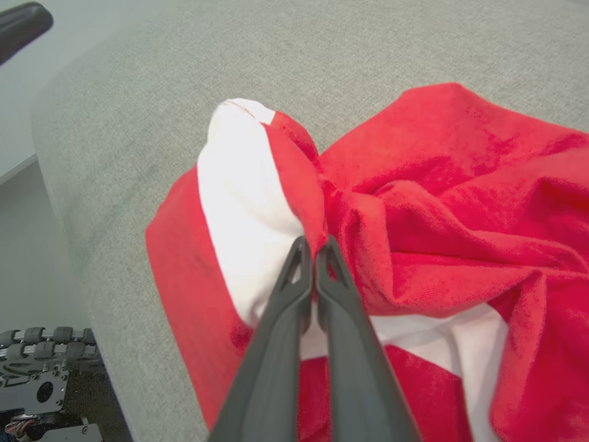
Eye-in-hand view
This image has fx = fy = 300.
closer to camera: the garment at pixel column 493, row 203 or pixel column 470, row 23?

garment at pixel column 493, row 203

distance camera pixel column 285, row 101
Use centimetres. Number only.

23.6

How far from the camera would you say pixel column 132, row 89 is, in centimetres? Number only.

31.6

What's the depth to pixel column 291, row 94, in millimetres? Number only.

239

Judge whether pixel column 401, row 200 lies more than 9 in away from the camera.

no

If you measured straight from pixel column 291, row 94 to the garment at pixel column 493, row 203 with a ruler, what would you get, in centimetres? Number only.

17.5

